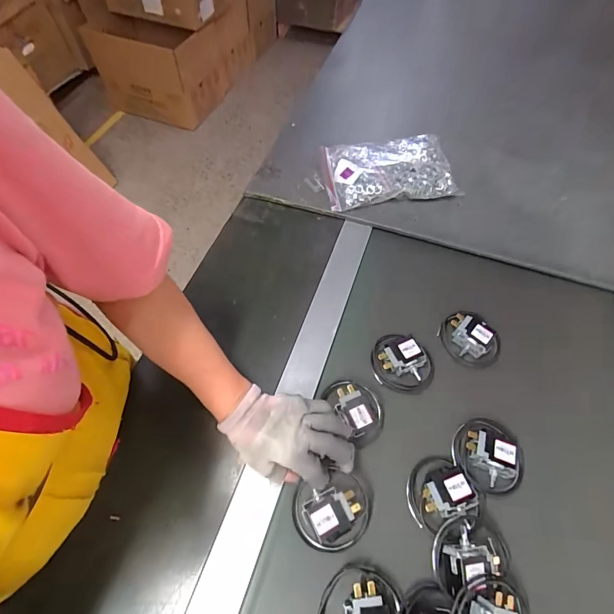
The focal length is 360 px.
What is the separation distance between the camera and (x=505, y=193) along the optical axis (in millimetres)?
685

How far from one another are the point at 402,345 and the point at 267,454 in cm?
22.4

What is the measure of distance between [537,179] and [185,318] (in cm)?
66.6

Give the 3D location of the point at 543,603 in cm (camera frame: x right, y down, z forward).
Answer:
(27.1, 33.9, 41.2)

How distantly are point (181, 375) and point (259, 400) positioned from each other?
8.9 centimetres

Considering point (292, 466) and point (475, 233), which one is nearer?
point (292, 466)

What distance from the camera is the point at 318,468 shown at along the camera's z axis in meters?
0.39

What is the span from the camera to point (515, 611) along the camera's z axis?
340mm

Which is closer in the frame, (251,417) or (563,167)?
(251,417)

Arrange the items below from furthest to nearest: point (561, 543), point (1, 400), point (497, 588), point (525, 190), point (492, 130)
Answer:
point (492, 130) → point (525, 190) → point (561, 543) → point (497, 588) → point (1, 400)

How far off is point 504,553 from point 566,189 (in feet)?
1.95

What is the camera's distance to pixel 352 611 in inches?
13.53

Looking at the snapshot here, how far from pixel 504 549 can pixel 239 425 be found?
1.022ft

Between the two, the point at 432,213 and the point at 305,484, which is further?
the point at 432,213

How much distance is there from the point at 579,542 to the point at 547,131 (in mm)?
1236

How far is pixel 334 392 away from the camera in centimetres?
45.8

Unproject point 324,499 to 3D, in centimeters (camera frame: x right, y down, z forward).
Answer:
(1.9, 20.8, 39.0)

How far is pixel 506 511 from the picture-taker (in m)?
0.47

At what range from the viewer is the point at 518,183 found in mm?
674

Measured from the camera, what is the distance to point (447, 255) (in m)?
0.60

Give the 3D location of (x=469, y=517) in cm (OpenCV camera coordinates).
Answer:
(17.4, 22.6, 38.6)

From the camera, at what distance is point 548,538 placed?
0.45 meters

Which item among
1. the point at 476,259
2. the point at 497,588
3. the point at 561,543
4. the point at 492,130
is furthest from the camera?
the point at 492,130
